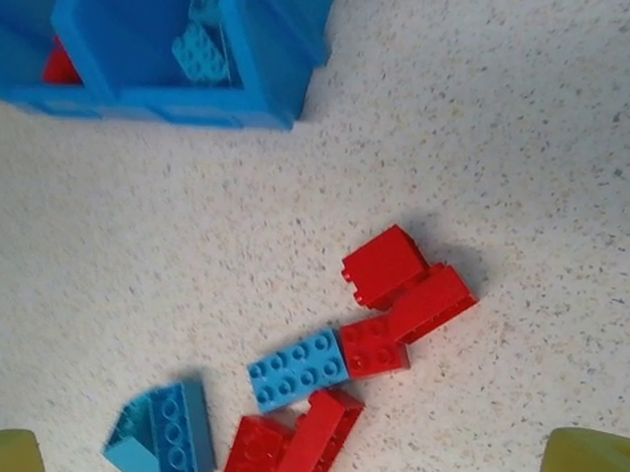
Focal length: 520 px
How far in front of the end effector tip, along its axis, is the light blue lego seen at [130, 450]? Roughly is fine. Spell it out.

Nineteen centimetres.

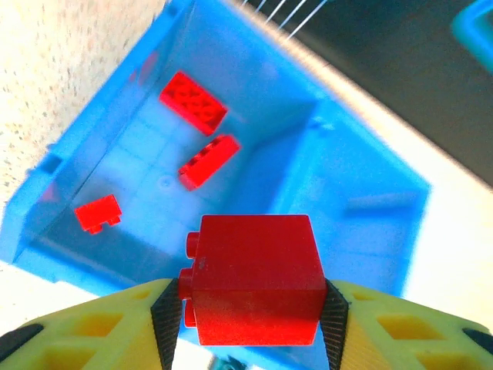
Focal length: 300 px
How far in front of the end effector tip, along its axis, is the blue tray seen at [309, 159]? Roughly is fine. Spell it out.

Sixteen centimetres.

